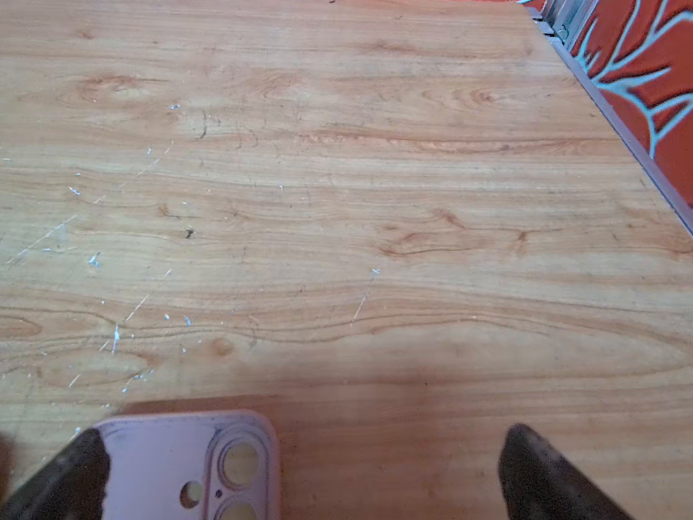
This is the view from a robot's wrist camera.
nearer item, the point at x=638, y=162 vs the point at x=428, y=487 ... the point at x=428, y=487
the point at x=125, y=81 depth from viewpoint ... 0.270m
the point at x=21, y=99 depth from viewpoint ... 0.247m
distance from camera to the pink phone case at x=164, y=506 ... 0.145m
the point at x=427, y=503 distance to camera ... 0.163m
